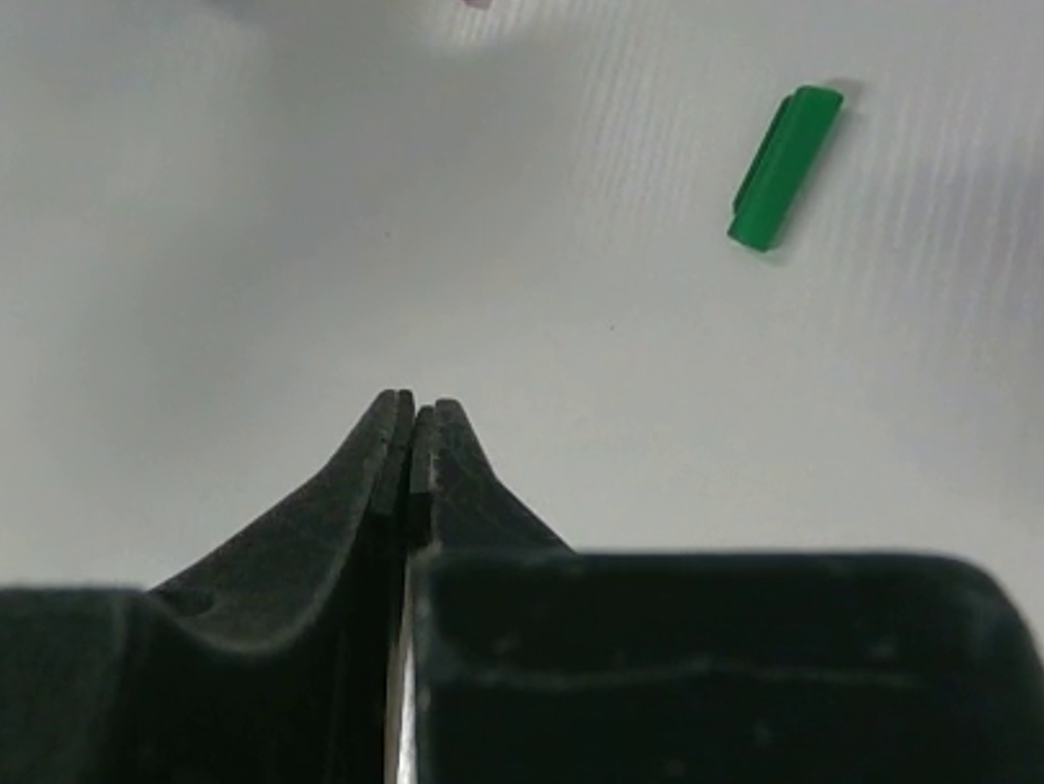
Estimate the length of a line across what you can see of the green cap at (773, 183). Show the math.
Actual size ≈ 4.1 cm
Edge pixels: (745, 243), (821, 87)
Size in the image = √((821 − 745)² + (243 − 87)²) = 174 px
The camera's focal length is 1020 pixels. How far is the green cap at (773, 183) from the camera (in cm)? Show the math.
Depth = focal length × actual size ÷ size in the image = 1020 × 4.1 ÷ 174 = 24.0 cm
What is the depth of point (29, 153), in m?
0.41
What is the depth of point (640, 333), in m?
0.27
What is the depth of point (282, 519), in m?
0.10
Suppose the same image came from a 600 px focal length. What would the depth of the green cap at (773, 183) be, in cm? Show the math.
Depth = focal length × actual size ÷ size in the image = 600 × 4.1 ÷ 174 = 14.1 cm
